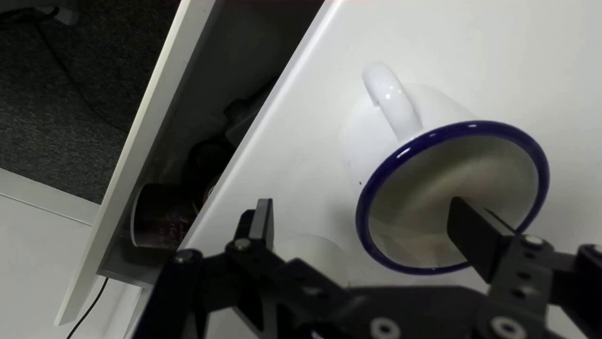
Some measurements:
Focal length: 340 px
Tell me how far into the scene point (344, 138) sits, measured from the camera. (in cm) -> about 23.2 cm
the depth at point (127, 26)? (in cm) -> about 101.0 cm
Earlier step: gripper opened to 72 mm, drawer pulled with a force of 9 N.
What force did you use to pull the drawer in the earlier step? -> 9 N
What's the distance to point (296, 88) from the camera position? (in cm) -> about 21.2 cm
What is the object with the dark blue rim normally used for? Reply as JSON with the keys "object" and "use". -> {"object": "mug", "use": "holding drinks such as coffee or tea"}
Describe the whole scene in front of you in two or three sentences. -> A white mug with a dark blue rim lies tipped over on a white surface, with your black gripper fingers reaching in from the bottom of the view. To the left is an open drawer holding a dark cylindrical container and other dark items. Beyond the drawer, a dark carpeted floor can be seen.
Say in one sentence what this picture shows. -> A black gripper is above a white surface where a white mug with a dark blue rim lies on its side, next to an open drawer.
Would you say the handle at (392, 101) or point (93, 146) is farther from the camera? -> point (93, 146)
